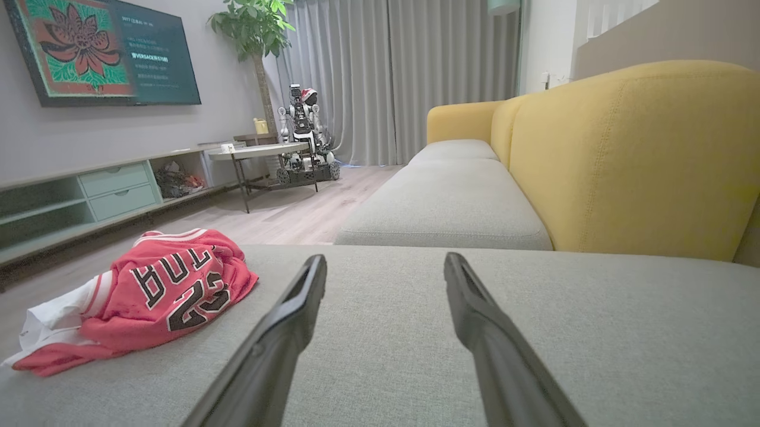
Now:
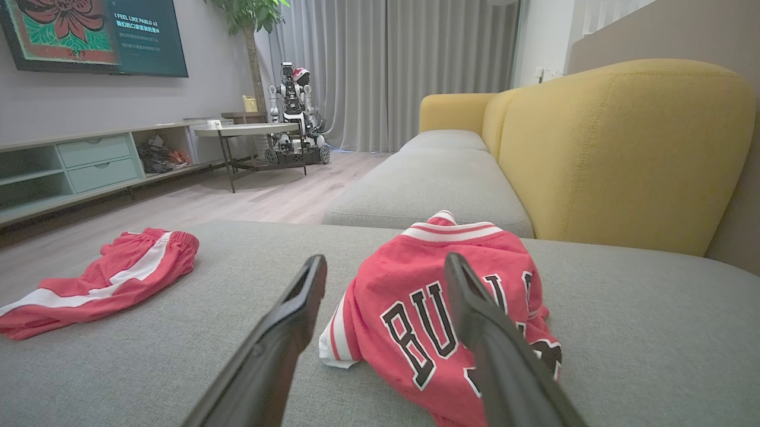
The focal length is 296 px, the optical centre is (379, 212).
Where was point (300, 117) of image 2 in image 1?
[310, 136]
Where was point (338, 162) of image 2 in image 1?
[348, 177]
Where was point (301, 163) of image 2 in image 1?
[312, 180]
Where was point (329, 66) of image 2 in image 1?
[335, 85]
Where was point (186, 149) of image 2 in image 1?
[201, 173]
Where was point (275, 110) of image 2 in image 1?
[285, 131]
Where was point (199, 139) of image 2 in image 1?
[213, 162]
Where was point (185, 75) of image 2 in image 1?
[198, 102]
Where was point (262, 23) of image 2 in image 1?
[269, 48]
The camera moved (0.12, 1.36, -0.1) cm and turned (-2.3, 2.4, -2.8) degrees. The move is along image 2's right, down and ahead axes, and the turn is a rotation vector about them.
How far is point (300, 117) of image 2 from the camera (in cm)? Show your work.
Match in image 1: (310, 136)
Lens distortion: small
With the camera's turn undone = (310, 136) rotated by (2.3, -2.4, 2.8) degrees = (300, 119)
Shift in y = 119 - 117 = 2 px, too small to triangulate
Depth by eye ≈ 269.3 cm
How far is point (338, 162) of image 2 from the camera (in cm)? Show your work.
Match in image 1: (348, 177)
Lens distortion: small
With the camera's turn undone = (348, 177) rotated by (2.3, -2.4, 2.8) degrees = (337, 163)
Shift in x = 337 - 338 = -1 px, too small to triangulate
Depth by eye ≈ 298.3 cm
